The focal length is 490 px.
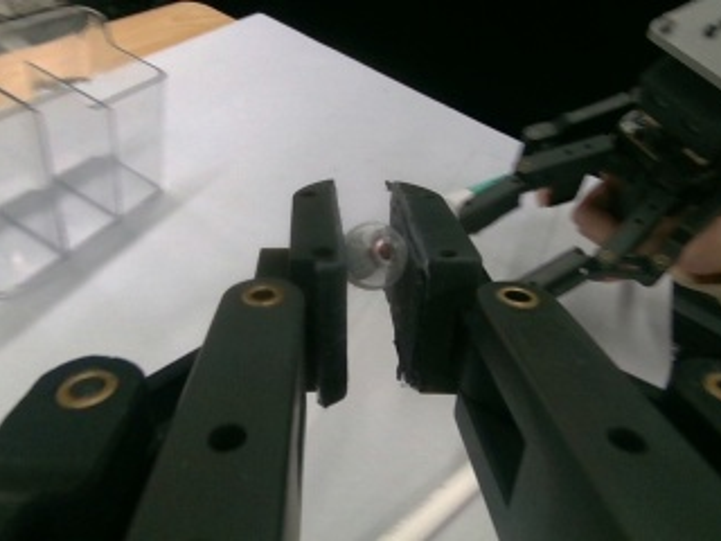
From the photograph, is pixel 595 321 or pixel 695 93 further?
pixel 595 321

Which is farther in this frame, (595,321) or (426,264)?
(595,321)

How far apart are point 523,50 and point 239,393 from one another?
84.1cm

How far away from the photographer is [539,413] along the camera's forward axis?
2.38 inches

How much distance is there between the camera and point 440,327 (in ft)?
0.301

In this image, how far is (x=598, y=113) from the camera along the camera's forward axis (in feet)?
0.855

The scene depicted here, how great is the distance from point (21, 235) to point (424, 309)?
0.233 m

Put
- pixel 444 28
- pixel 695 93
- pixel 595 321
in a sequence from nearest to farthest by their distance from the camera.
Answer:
pixel 695 93 < pixel 595 321 < pixel 444 28

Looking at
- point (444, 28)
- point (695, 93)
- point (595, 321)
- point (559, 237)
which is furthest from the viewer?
point (444, 28)

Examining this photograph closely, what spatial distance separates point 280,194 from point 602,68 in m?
0.630

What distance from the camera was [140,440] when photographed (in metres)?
0.060

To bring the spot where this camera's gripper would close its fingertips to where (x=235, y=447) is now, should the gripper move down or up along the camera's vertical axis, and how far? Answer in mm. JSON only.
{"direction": "down", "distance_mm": 25}

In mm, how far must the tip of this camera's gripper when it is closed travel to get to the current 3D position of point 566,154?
195

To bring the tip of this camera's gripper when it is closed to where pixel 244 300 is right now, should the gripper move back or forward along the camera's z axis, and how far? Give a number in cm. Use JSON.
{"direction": "back", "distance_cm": 3.0}

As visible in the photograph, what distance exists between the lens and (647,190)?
25.1 cm

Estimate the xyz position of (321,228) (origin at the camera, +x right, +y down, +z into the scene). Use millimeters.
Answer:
(-8, -8, 97)

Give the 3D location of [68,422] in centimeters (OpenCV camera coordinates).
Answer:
(-3.3, 1.7, 5.4)

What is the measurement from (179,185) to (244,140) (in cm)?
8.0

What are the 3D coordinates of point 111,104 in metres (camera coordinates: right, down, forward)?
(-0.128, -0.085, 0.242)

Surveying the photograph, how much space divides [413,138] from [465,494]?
33.0 centimetres

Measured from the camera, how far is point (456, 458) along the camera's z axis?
26.0 cm

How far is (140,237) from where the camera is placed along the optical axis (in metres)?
0.296

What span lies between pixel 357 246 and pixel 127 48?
0.491 meters

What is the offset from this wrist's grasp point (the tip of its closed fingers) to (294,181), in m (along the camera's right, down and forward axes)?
(-0.050, -0.064, 0.269)

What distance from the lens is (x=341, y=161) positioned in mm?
411

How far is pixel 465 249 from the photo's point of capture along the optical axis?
0.297ft

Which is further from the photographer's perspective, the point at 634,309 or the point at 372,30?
the point at 372,30
